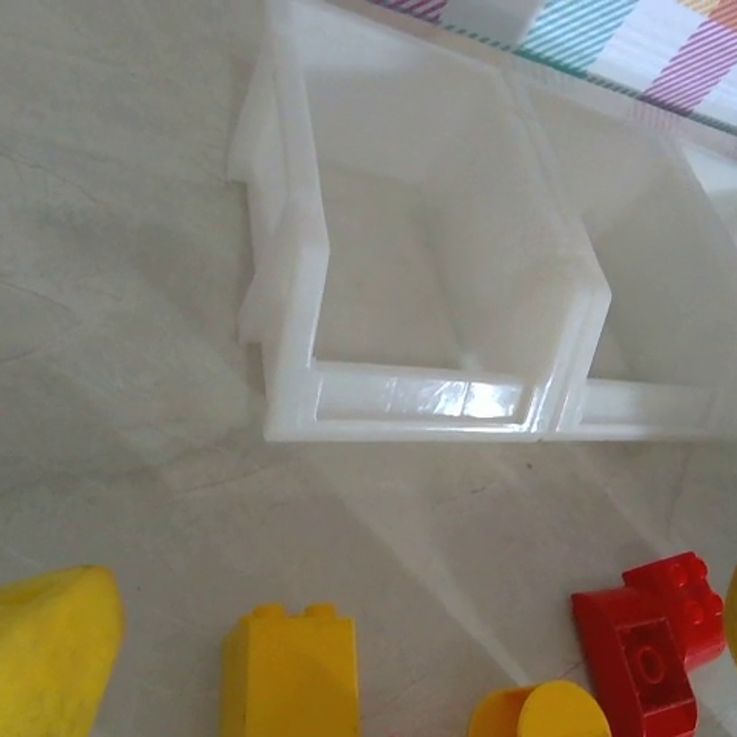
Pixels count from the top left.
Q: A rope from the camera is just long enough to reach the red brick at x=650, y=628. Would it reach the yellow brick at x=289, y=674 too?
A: Yes.
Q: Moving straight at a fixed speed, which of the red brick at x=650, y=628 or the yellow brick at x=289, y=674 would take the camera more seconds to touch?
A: The red brick.
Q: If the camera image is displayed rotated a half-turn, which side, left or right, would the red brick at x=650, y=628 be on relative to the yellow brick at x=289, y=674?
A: Left.
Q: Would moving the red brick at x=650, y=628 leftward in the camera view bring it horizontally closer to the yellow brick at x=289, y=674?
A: Yes.
